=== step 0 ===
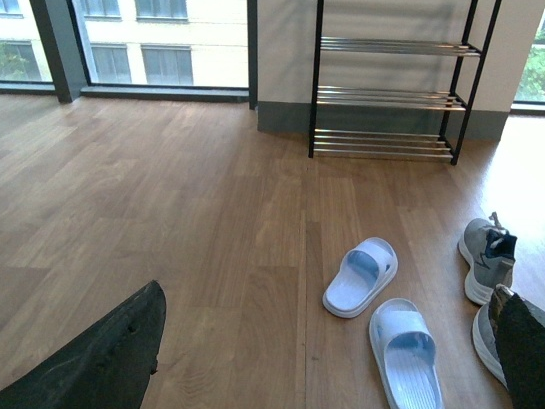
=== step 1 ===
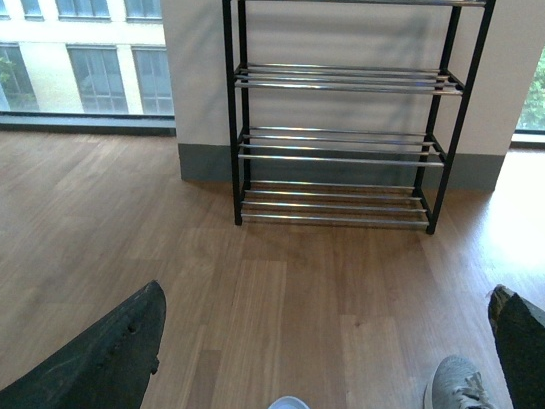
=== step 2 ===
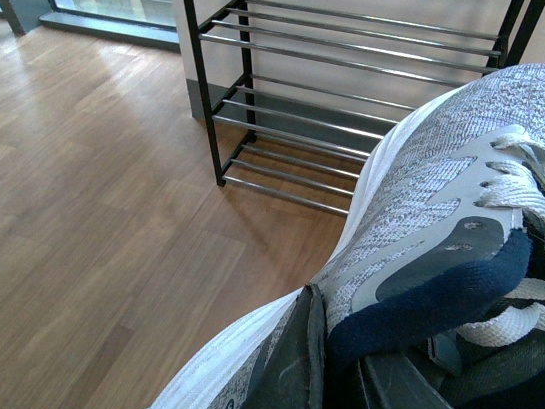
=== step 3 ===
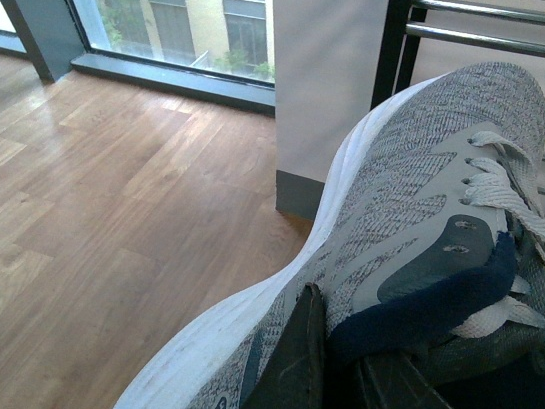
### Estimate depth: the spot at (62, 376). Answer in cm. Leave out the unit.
69.9

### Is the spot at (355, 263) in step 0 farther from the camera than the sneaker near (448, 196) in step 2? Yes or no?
yes

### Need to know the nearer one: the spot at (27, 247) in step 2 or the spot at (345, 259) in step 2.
spot at (345, 259) in step 2

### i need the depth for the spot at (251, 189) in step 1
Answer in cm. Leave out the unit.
115.7

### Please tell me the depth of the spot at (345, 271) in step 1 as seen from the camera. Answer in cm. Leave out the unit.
84.3

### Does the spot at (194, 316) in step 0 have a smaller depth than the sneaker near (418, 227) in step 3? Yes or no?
no

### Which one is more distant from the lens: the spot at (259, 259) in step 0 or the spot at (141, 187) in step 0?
spot at (141, 187) in step 0

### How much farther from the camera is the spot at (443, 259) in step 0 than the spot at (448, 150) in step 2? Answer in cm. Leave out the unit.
73.7

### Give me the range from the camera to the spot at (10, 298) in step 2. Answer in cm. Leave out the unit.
82.8

